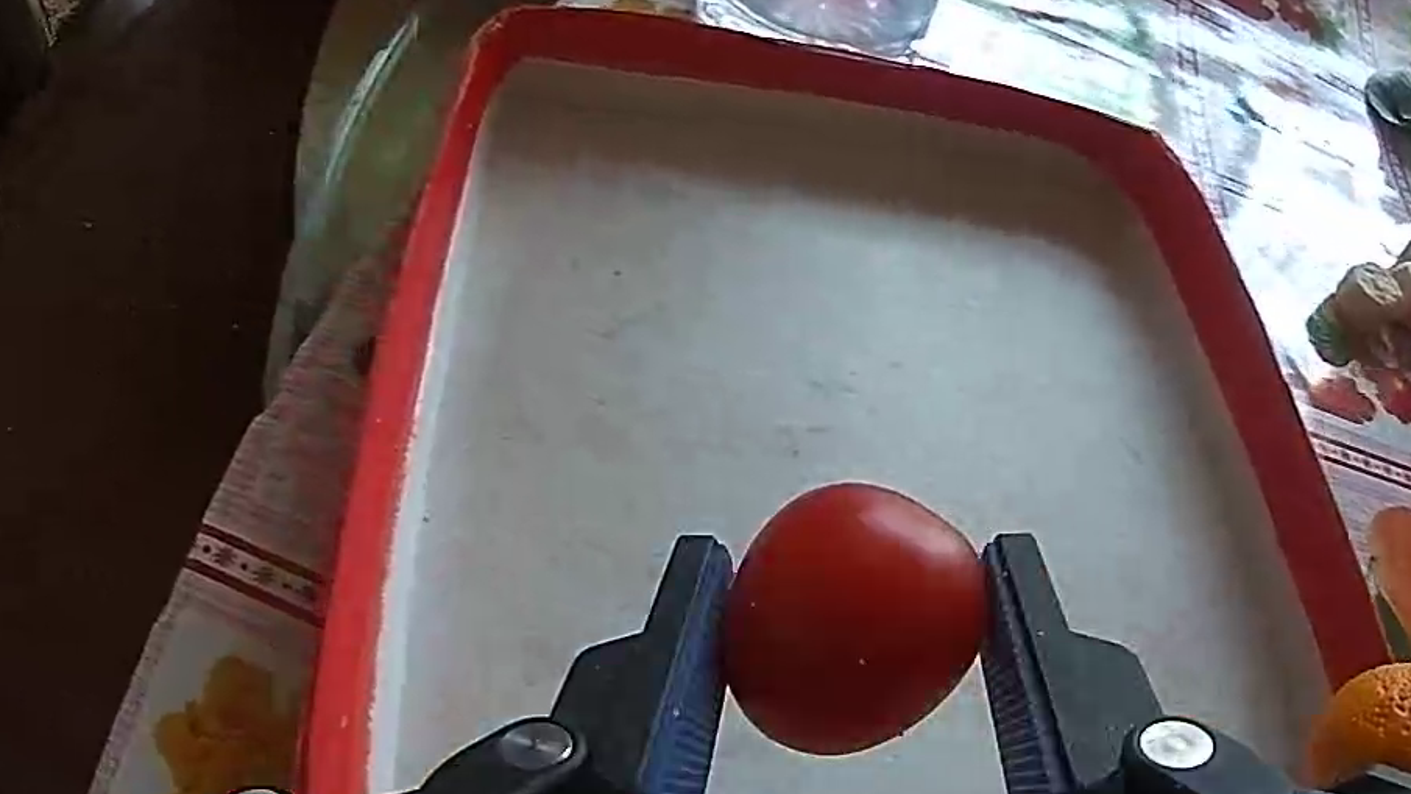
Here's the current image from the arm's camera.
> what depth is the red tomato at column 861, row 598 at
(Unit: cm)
10.4 centimeters
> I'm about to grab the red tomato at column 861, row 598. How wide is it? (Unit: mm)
29 millimeters
